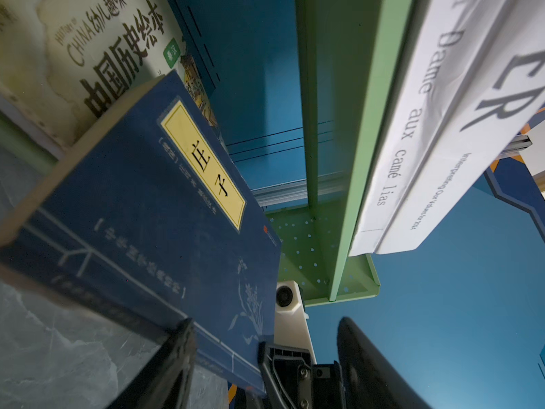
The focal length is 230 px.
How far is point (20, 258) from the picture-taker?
0.061 m

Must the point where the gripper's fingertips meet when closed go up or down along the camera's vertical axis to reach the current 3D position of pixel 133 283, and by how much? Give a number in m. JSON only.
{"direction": "up", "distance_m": 0.021}

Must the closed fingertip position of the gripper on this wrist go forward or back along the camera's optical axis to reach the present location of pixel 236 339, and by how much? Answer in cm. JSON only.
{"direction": "forward", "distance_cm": 4.7}

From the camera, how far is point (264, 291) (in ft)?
0.631

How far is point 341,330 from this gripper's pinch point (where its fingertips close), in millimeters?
31

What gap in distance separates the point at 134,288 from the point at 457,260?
2.629ft

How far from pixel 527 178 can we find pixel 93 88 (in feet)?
3.323

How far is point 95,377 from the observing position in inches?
9.30

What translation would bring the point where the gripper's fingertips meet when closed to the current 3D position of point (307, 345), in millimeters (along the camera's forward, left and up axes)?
(146, -38, -87)

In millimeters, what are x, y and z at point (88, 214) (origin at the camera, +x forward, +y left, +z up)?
(78, 64, -3)

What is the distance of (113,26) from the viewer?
0.477 feet

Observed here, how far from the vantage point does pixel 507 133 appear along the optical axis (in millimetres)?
113

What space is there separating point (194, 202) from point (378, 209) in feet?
0.412

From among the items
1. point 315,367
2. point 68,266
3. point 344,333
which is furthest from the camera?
point 315,367

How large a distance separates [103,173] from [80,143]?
16mm

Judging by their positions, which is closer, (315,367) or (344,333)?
(344,333)

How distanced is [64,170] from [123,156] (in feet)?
0.072

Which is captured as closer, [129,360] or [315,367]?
[315,367]

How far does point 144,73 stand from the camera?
0.565 ft

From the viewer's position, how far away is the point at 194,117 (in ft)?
0.493

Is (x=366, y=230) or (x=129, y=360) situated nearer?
(x=366, y=230)

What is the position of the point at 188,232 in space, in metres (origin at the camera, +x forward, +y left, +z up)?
(0.123, 0.046, -0.014)

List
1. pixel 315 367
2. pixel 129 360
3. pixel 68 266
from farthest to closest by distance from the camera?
pixel 129 360 → pixel 315 367 → pixel 68 266

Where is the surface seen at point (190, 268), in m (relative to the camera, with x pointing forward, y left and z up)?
(0.119, 0.043, -0.031)

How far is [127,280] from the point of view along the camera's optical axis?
8.6cm

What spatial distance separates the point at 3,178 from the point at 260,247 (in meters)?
0.220

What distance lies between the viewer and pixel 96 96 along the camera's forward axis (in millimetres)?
122
